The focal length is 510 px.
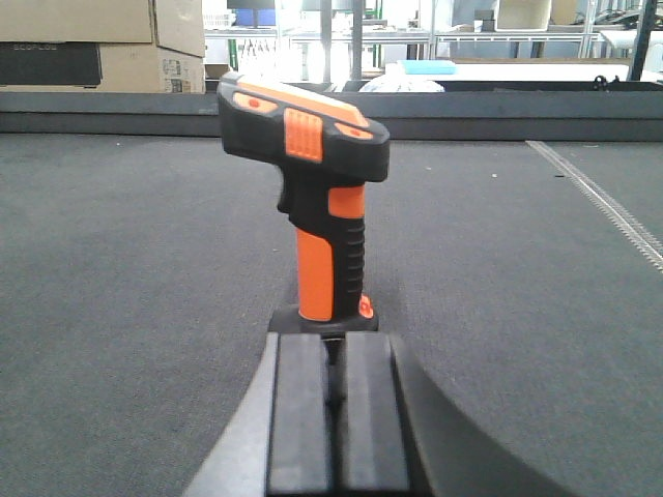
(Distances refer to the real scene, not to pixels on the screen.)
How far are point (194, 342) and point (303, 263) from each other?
4.34 inches

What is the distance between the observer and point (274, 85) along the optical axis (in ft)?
0.97

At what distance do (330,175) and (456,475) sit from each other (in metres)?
0.24

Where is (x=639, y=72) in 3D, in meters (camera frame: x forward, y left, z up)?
(1.887, -1.151, 0.592)

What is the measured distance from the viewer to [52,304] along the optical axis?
425mm

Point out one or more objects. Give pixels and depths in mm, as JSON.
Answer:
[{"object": "black-and-orange handheld scanner gun", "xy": [326, 198], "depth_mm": 308}]

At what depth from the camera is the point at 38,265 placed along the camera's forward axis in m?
0.49

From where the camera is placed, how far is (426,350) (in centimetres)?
36.6

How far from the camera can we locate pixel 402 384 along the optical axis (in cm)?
9.2

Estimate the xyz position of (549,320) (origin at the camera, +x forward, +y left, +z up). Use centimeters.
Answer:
(39.9, -17.3, -6.9)

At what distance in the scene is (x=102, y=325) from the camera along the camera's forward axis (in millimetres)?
397

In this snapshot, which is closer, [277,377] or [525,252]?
[277,377]

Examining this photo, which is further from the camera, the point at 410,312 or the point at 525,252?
the point at 525,252

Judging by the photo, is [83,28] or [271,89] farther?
[83,28]

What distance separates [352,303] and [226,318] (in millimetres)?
116

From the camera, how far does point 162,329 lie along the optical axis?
390 mm

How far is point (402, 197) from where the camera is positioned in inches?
25.87

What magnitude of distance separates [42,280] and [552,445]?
1.421ft
